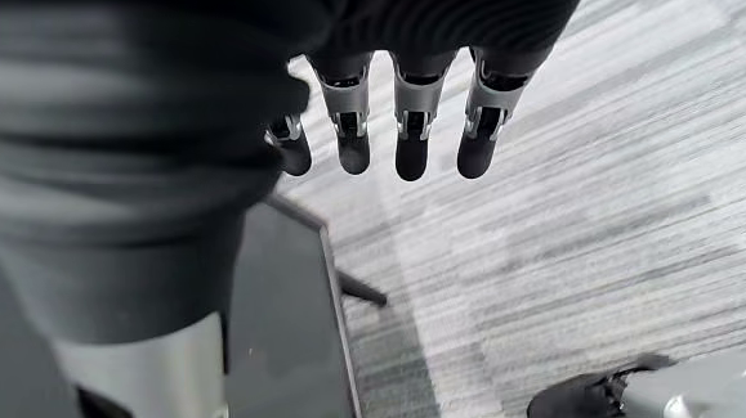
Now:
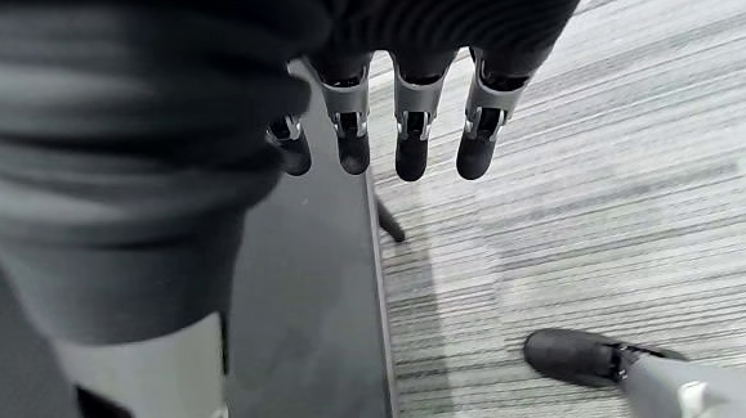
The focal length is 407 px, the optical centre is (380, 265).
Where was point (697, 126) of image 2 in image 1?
[663, 160]
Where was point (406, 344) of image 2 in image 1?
[401, 415]
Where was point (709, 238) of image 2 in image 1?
[692, 276]
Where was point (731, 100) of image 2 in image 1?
[694, 131]
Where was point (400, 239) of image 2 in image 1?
[382, 303]
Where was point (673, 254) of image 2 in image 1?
[658, 296]
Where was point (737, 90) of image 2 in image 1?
[699, 119]
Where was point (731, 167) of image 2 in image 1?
[703, 200]
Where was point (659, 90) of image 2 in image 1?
[619, 127]
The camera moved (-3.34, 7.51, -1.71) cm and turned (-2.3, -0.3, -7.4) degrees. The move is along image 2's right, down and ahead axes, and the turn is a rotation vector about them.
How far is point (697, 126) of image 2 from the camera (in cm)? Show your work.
In image 1: (663, 160)
Lens distortion: small
Without the rotation = (663, 160) rotated by (2.3, 0.3, 7.4) degrees = (681, 180)
Disparity in y = 180 - 126 = 54 px
Pixels from centre = 180 - 265 = -85 px
Depth = (focal length * move down - pixels from centre * move ahead) / disparity = (407 * 7.51 - (-85) * (-1.71)) / 54 = (3056.57 - 145.35) / 54 = 2911.22 / 54 = 53.9 cm
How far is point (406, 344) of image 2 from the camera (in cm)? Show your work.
In image 1: (401, 415)
Lens distortion: small
Without the rotation = (401, 415) rotated by (2.3, 0.3, 7.4) degrees = (385, 398)
Disparity in y = 398 - 344 = 54 px
Pixels from centre = 398 - 265 = 133 px
Depth = (focal length * move down - pixels from centre * move ahead) / disparity = (407 * 7.51 - 133 * (-1.71)) / 54 = (3056.57 - (-227.43)) / 54 = 3284 / 54 = 60.8 cm
